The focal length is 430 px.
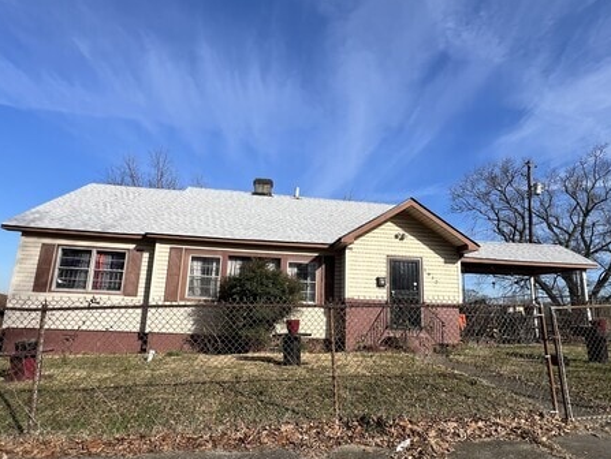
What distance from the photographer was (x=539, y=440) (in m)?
5.09

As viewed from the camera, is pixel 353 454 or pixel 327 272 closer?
pixel 353 454

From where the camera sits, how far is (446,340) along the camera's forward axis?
13.0 m

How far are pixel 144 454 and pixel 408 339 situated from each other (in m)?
9.19

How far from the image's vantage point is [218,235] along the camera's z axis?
1312 centimetres

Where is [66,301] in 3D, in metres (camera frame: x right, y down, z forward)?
(-6.93, 2.11, 12.35)

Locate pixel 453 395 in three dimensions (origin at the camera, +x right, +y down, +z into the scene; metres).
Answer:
(2.47, 2.80, 7.10)

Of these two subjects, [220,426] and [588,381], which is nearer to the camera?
[220,426]

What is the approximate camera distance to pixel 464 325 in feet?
45.7

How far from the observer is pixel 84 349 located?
1219cm

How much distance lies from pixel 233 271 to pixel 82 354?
4.76 m

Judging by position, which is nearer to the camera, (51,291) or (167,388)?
(167,388)

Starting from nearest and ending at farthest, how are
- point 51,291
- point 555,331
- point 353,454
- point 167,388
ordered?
point 353,454 → point 555,331 → point 167,388 → point 51,291

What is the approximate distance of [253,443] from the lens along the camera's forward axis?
4.96 m

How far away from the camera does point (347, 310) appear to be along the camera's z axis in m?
12.8

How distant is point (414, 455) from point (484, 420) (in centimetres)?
174

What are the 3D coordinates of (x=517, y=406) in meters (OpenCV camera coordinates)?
(3.24, 2.72, 6.48)

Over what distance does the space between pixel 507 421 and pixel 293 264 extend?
8.70 metres

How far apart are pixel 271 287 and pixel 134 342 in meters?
4.37

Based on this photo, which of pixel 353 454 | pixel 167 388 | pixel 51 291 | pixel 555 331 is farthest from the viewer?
pixel 51 291

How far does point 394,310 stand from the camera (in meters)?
13.0

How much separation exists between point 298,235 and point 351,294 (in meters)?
2.61

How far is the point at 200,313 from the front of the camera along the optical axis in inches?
506
